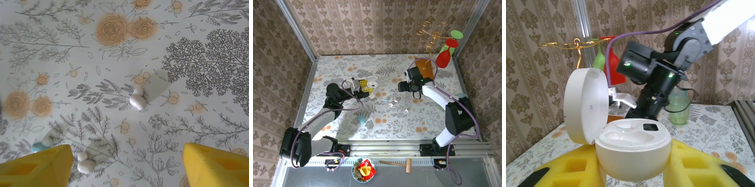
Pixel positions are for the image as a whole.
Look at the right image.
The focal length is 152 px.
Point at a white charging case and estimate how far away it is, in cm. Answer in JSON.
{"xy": [632, 154], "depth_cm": 6.1}
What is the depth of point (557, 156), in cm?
49.2
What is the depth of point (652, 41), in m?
0.720
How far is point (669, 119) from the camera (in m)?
0.620
